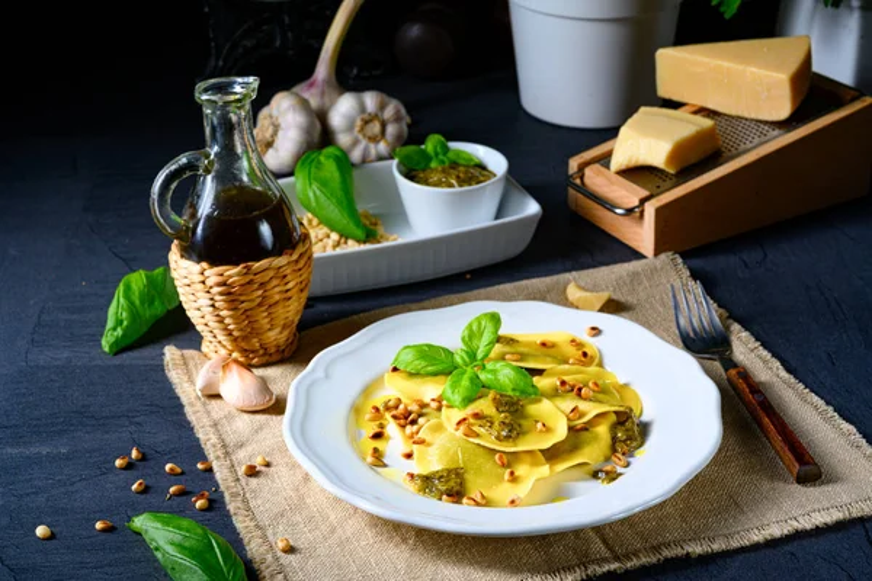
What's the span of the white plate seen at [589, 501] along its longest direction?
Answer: Somewhere around 26.6 cm.
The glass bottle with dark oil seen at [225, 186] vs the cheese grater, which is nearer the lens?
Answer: That would be the glass bottle with dark oil.
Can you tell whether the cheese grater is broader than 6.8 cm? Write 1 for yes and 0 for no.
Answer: 1
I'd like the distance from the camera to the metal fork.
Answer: It's about 113.1 cm away.
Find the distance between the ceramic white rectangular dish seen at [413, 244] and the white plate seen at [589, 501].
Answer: I get 31.0 cm.
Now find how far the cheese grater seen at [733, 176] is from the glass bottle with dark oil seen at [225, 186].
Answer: Just about 39.9 cm.
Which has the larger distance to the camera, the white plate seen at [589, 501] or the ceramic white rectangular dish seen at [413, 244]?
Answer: The ceramic white rectangular dish lies farther out.
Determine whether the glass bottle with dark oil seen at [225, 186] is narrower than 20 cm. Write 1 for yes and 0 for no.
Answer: 1
